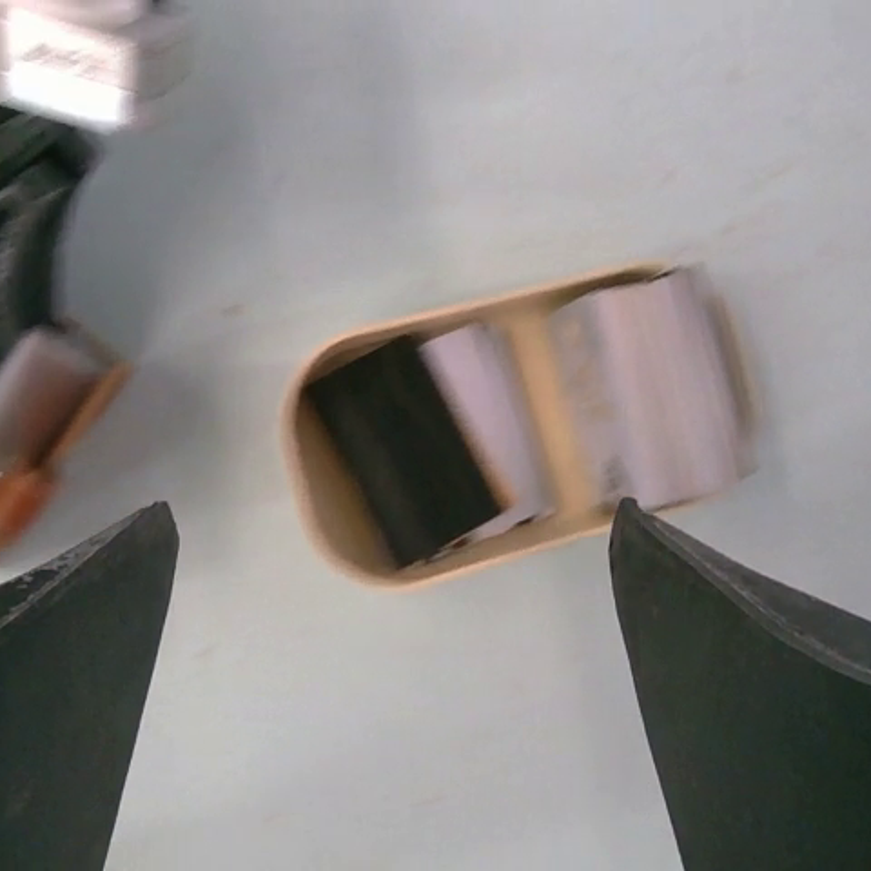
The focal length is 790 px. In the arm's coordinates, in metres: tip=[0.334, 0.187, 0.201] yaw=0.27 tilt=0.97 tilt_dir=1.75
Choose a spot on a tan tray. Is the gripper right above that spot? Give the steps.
Tan tray: pixel (309, 454)
Going straight down, the gripper lands at: (332, 505)
Error right in the picture ≈ -0.010 m
Error up in the picture ≈ 0.021 m
Picture right, in the arm's axes = (cos(yaw), sin(yaw)) = (cos(0.27), sin(0.27)) = (0.964, 0.267)
Picture up, in the arm's axes = (-sin(yaw), cos(yaw)) = (-0.267, 0.964)
Move = error right * picture right + error up * picture up = -0.010 * (0.964, 0.267) + 0.021 * (-0.267, 0.964) = (-0.015, 0.018) m
New position = tip + move = (0.334, 0.187) + (-0.015, 0.018) = (0.319, 0.205) m
Distance to move = sqrt((-0.015)^2 + 0.018^2) = 0.023 m
Lined up (within 0.02 m)? 0.023 >= 0.02, so no
